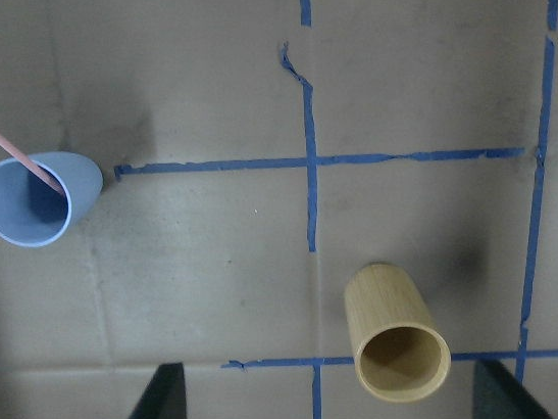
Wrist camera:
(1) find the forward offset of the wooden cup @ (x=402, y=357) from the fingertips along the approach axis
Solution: 11.6in.
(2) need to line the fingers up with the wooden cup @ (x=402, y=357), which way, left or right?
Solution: Right.
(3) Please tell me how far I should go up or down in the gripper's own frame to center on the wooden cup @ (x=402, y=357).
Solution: 4.9in down.
